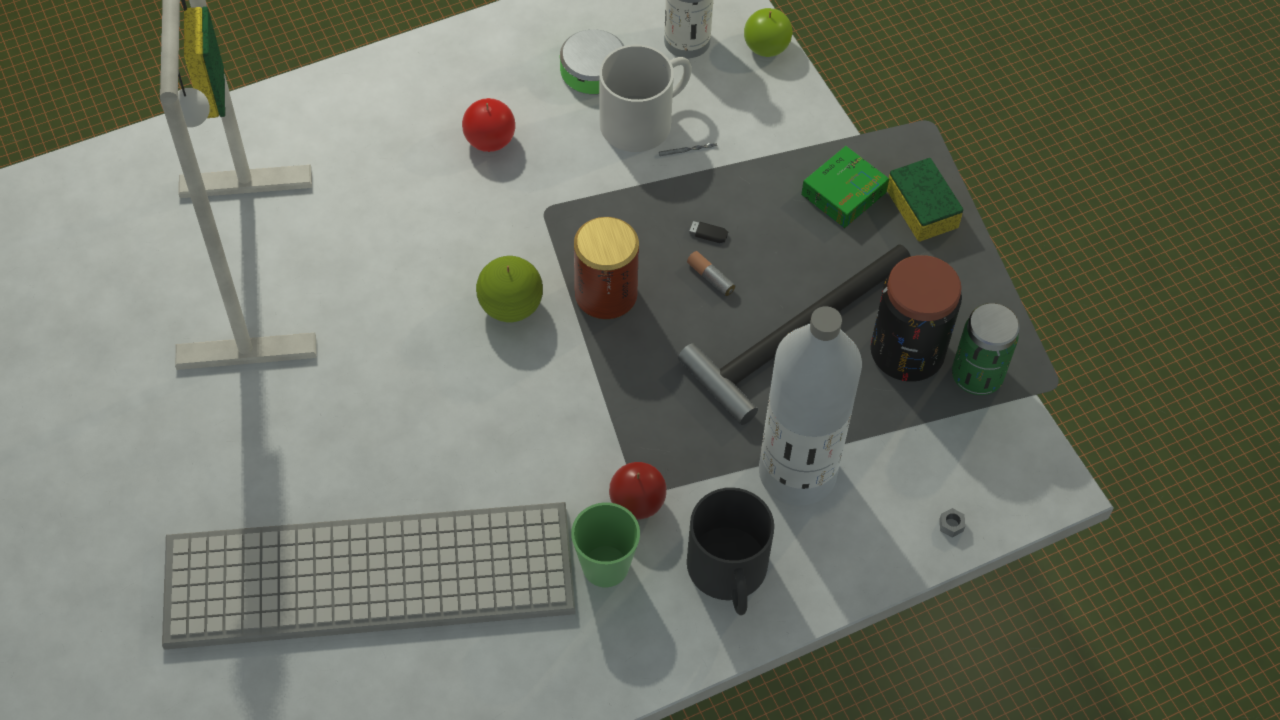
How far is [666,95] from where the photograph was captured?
2.260 m

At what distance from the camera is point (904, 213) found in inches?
89.26

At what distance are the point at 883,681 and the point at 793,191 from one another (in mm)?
934

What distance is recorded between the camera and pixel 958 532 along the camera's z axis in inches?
80.60

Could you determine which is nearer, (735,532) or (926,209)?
(735,532)

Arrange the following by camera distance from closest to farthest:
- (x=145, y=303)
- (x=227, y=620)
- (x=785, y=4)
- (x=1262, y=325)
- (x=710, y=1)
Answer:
1. (x=227, y=620)
2. (x=145, y=303)
3. (x=710, y=1)
4. (x=1262, y=325)
5. (x=785, y=4)

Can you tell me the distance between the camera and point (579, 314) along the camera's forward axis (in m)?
2.195

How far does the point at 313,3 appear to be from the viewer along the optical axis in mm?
3591

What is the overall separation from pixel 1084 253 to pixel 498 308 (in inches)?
59.66

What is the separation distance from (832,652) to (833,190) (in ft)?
3.034

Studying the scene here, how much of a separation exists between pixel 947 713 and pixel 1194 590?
462mm

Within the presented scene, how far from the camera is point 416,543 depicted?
6.616 ft

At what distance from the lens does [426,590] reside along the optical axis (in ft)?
6.521

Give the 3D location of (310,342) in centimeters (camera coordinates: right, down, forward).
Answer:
(-38.0, -2.0, 215.4)

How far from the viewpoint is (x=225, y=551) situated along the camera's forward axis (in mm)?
2011

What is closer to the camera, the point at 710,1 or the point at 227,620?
the point at 227,620

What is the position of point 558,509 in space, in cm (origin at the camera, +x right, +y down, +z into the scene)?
(-8.9, 16.4, 204.4)

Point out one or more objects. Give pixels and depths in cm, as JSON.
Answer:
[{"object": "bottle", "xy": [809, 410], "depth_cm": 189.1}]
